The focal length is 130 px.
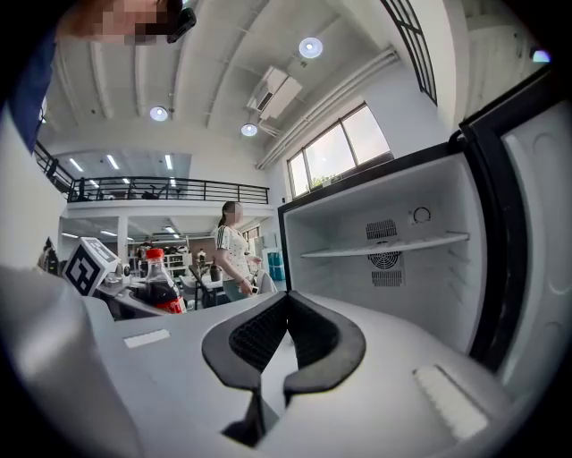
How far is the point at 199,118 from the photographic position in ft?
9.581

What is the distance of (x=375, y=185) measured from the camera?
0.191 meters

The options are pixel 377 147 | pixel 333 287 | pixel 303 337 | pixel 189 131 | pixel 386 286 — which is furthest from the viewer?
pixel 189 131

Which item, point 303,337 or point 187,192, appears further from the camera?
point 187,192

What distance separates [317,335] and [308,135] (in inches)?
176.77

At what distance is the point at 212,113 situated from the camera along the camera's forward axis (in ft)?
9.276

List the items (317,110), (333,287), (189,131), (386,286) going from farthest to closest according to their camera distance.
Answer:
1. (189,131)
2. (317,110)
3. (333,287)
4. (386,286)

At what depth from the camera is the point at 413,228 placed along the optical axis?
0.282 metres

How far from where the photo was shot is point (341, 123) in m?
2.915

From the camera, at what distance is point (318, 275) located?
0.391 meters

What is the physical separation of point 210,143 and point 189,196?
72.57 inches

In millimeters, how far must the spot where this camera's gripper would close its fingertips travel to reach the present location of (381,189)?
235

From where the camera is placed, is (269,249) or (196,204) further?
(269,249)

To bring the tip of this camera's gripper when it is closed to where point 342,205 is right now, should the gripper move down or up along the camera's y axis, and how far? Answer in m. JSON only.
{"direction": "up", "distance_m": 0.103}

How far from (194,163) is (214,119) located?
57.04 inches

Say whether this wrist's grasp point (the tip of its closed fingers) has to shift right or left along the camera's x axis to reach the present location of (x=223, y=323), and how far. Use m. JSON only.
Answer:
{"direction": "left", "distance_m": 0.024}

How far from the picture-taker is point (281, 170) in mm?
4573

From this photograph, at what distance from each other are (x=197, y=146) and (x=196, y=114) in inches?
37.55

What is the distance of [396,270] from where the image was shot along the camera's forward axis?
0.311 m

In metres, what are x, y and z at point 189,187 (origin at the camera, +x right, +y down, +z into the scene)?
(-2.935, -1.190, 3.467)

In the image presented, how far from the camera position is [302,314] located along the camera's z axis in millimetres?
81

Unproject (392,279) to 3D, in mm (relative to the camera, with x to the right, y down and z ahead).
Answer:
(304, 152, 317)

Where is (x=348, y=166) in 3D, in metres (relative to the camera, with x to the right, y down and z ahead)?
(1.519, -1.505, 3.054)

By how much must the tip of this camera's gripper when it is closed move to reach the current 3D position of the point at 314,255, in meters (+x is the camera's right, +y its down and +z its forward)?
(0.073, 0.018, 0.220)

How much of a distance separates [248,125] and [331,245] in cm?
434.2

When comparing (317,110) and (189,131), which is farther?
(189,131)

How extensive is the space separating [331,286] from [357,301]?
10.5 cm
